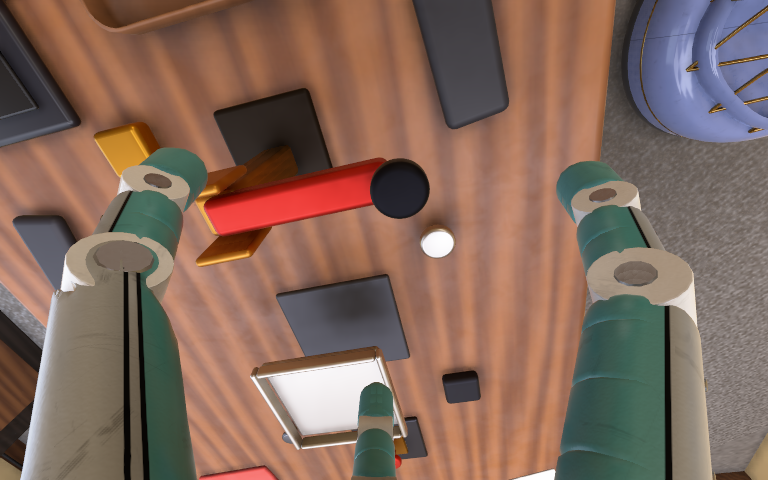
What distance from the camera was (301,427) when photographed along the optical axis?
344 millimetres

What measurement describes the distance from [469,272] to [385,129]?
186mm

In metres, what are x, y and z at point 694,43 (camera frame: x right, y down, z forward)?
(0.713, -0.451, 0.727)

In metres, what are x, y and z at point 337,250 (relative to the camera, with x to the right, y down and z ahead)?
(-0.052, 0.012, 0.354)

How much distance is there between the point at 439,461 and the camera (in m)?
0.563

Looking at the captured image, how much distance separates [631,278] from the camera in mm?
65

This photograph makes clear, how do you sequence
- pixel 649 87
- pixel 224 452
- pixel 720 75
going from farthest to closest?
pixel 649 87, pixel 720 75, pixel 224 452

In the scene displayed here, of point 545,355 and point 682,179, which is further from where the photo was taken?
point 682,179

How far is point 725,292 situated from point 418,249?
1693 mm

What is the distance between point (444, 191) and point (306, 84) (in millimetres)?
160

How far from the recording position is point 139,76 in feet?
0.895

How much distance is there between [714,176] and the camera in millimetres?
1079

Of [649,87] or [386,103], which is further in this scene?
[649,87]

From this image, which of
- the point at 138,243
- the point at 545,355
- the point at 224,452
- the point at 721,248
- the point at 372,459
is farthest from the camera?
the point at 721,248

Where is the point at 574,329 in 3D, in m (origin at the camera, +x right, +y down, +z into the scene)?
(0.245, 0.115, 0.407)

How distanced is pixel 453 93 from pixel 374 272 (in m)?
0.203

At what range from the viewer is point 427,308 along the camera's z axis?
0.393 metres

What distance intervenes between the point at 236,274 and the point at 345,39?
27.3 centimetres

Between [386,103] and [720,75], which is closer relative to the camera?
[386,103]

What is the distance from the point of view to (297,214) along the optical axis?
181mm

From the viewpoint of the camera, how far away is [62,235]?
0.335 m

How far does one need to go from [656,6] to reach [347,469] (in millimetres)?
1240

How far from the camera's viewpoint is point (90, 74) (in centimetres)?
27.2
